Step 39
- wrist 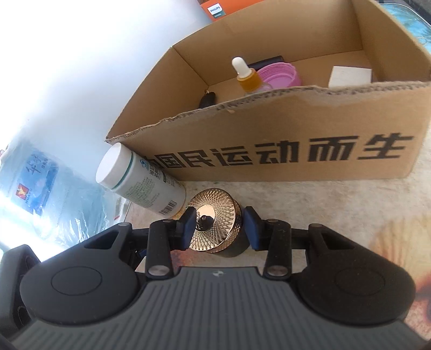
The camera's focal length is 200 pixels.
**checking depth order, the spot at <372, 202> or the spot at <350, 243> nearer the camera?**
The spot at <350, 243>.

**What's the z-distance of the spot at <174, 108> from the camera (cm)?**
About 32.1 centimetres.

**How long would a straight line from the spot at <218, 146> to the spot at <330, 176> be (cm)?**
About 10.1 centimetres.

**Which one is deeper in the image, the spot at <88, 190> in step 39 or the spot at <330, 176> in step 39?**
The spot at <88, 190> in step 39.

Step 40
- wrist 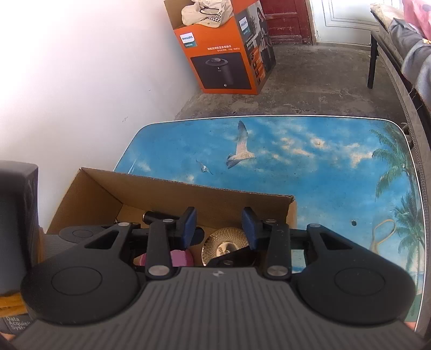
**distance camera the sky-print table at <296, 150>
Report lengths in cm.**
About 30.1 centimetres.

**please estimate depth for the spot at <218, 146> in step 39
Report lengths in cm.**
About 16.1 centimetres.

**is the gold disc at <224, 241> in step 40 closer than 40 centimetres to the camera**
Yes.

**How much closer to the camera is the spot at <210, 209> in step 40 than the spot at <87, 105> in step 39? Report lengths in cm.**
49.4 centimetres.

